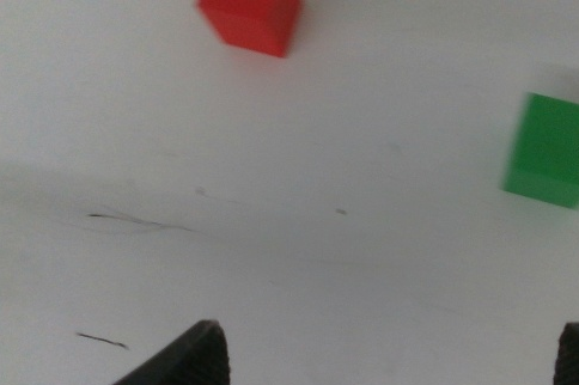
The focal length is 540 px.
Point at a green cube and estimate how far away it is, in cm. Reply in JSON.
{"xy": [556, 151], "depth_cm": 31.1}
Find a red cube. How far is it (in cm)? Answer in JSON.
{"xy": [251, 24], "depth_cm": 36.7}
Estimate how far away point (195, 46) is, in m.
0.404
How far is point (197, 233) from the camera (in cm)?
38.1
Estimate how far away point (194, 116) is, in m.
0.394
